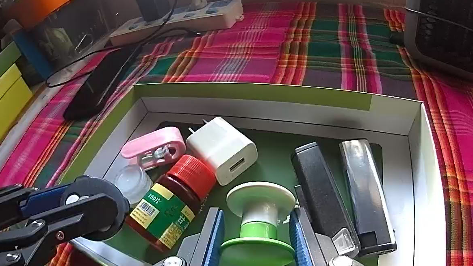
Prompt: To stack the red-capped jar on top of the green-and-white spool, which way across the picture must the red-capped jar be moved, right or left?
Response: right

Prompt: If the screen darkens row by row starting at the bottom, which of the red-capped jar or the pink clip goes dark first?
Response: the red-capped jar

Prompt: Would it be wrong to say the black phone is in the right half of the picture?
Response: yes

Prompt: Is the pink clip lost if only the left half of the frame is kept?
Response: no

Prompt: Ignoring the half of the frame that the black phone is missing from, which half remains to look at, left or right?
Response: left

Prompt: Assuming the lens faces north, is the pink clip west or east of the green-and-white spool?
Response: west

